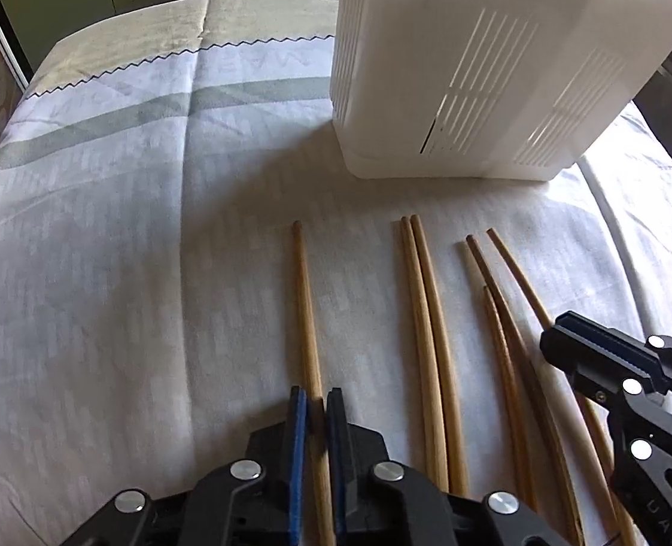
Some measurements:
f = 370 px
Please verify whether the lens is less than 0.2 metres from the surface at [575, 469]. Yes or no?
Yes.
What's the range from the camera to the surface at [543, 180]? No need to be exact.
0.19 metres.
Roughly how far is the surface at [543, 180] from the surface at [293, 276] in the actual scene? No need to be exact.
0.16 metres.
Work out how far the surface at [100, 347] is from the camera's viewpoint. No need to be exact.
0.12 metres.
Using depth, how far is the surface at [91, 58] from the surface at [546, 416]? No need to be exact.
0.37 metres.
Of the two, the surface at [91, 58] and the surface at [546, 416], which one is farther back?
The surface at [91, 58].
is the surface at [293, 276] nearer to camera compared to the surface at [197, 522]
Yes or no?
No.
